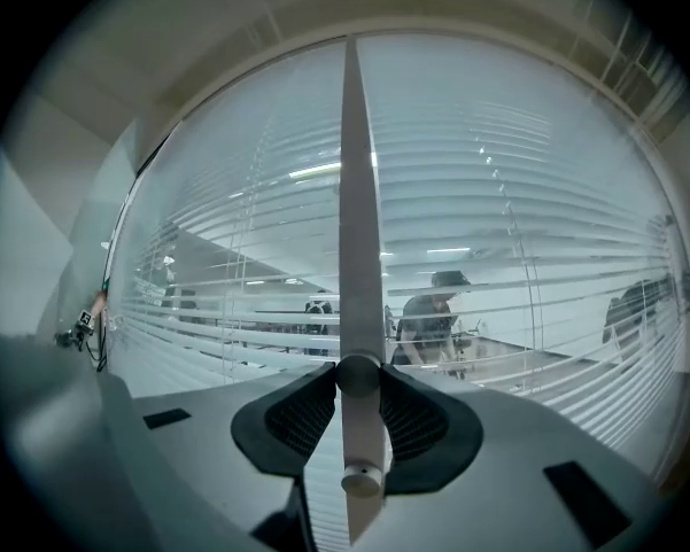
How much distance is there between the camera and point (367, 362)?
111 mm

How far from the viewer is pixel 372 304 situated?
0.117 meters

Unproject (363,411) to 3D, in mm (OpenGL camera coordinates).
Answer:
(12, -100, -108)

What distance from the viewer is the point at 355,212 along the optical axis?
0.408 ft

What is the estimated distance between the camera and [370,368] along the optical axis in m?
0.110

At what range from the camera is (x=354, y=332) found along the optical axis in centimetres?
11.5

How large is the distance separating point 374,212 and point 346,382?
125 mm

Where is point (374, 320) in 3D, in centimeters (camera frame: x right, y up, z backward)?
(2.0, -3.1, -11.5)

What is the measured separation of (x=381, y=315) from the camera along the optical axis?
0.374 feet

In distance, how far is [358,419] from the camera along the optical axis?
0.353 ft

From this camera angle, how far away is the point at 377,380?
0.358 ft

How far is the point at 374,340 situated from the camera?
11.3 cm

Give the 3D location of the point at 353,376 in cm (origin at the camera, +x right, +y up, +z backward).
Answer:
(0.5, -7.1, -11.1)
